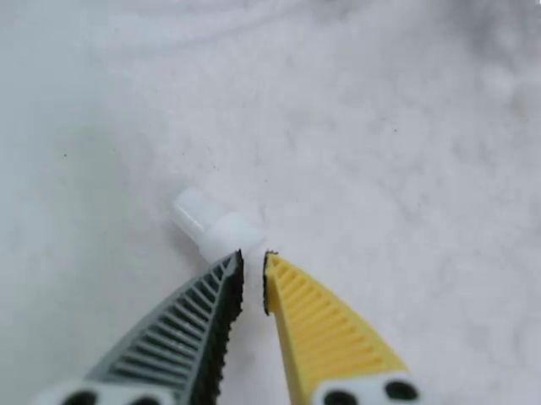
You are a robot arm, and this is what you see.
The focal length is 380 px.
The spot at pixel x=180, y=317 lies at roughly 10 cm from the camera.
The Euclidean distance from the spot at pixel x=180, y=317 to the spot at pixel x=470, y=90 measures 14 cm.
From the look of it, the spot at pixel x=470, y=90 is 15 cm from the camera.
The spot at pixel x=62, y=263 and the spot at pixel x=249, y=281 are 9 cm apart.
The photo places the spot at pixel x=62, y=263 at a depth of 18 cm.
